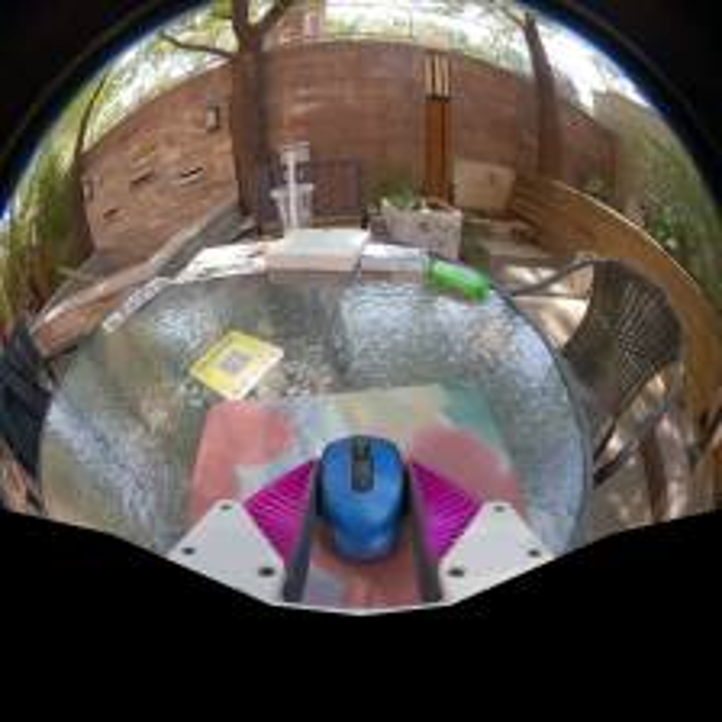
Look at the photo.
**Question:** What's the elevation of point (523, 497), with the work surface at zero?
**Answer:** It's 0.0 cm up.

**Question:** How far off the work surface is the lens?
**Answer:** The camera is at 20.0 cm.

